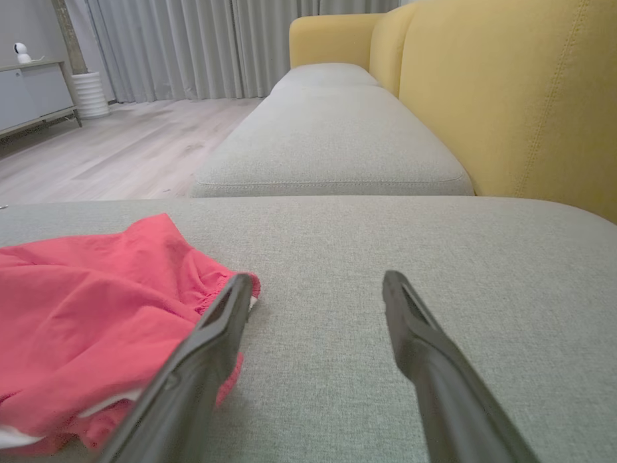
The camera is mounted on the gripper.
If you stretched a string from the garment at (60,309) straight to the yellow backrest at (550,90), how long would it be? The distance is about 62.2 centimeters.
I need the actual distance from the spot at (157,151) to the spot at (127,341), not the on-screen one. ~213.6 centimeters
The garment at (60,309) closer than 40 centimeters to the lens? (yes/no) Yes
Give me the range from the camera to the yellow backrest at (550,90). The camera is 47.2 centimeters from the yellow backrest at (550,90).
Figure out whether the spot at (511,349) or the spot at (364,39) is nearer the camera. The closer one is the spot at (511,349).
